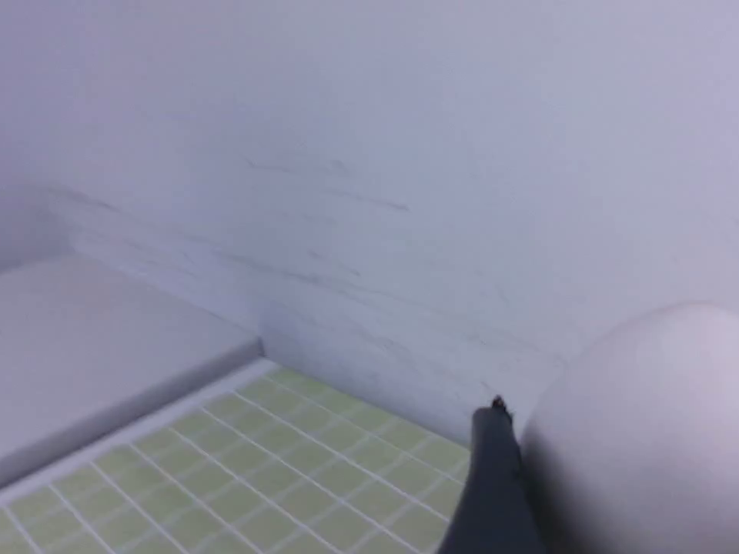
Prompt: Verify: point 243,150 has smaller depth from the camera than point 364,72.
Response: No

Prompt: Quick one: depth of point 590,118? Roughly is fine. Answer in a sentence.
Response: That's 41 cm.

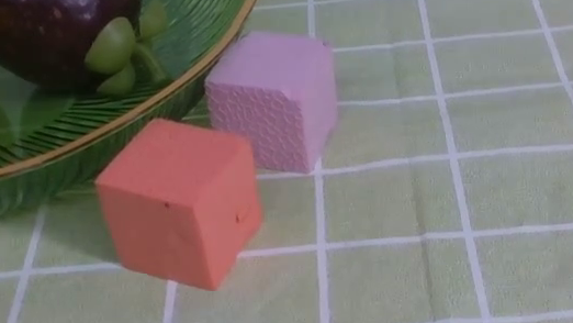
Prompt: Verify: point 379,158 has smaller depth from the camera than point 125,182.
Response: No

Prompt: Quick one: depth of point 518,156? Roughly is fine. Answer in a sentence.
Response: That's 36 cm.

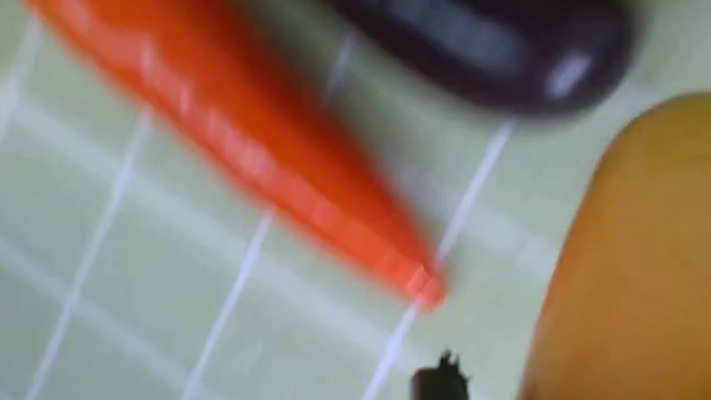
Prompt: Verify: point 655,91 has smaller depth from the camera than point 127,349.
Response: Yes

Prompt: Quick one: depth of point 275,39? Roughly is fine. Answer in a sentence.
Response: That's 28 cm.

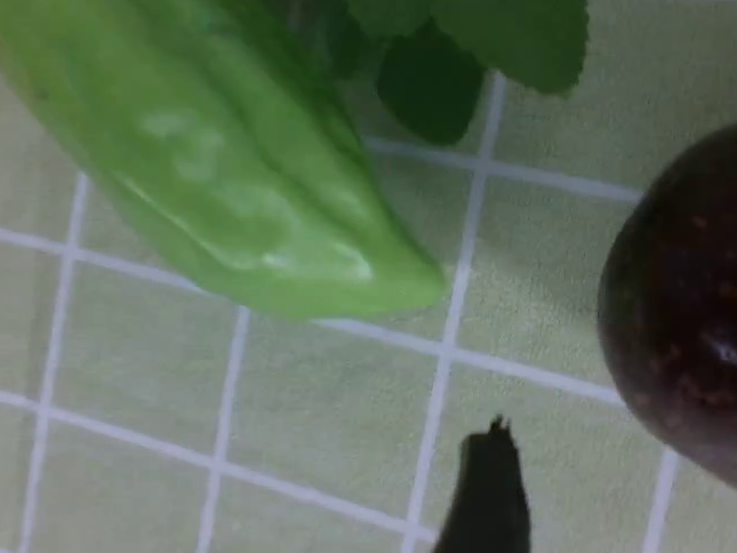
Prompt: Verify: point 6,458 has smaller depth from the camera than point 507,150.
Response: No

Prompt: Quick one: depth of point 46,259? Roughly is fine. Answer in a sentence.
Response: That's 26 cm.

